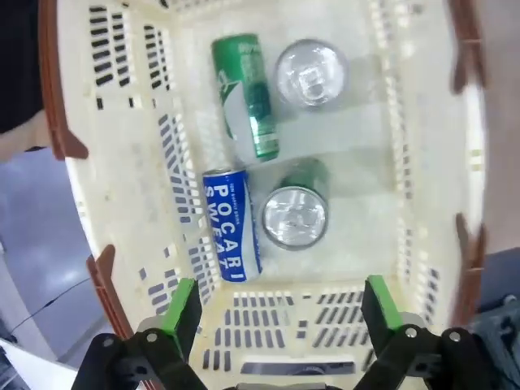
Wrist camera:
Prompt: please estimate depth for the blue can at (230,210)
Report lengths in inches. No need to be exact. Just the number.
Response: 13

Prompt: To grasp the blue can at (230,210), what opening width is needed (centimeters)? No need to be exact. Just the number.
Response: 5

